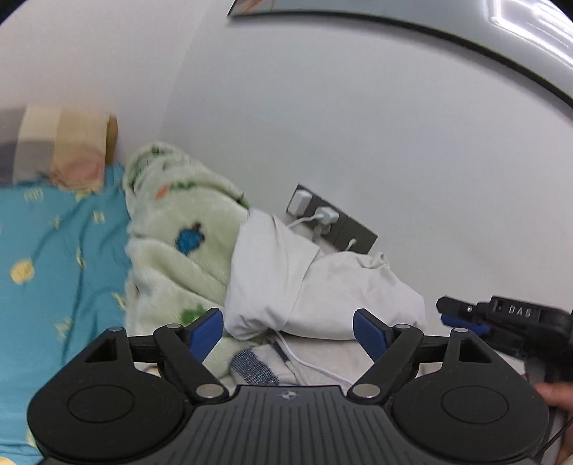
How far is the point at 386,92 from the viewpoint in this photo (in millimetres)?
359

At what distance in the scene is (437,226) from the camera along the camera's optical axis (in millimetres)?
344

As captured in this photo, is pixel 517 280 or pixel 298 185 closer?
pixel 517 280

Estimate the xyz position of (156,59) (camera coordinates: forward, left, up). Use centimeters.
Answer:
(84.0, 58.3, 84.2)

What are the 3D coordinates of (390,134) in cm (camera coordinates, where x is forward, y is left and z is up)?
(36.7, -15.7, 18.0)

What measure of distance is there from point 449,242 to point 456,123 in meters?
0.181

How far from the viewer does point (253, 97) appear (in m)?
0.531

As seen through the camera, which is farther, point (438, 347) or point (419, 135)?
point (419, 135)

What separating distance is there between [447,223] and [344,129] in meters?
0.227

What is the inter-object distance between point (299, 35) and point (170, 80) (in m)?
0.598

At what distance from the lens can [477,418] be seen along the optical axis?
0.135 feet

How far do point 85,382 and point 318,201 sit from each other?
44.1 cm

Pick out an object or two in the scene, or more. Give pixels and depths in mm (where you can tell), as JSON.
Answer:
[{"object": "white cable", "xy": [308, 365]}, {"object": "teal patterned sheet", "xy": [64, 272], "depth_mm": 429}, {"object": "dark wall socket plate", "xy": [344, 227], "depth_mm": 439}, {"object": "checked pillow", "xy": [54, 150]}, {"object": "white garment", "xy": [315, 286]}, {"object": "pale green fleece blanket", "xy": [176, 229]}]

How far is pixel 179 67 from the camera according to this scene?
722 millimetres

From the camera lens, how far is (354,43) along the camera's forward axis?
1.215ft

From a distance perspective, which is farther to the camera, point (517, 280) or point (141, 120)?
point (141, 120)

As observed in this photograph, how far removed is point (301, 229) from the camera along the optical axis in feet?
1.572

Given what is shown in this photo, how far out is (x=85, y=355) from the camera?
64 mm
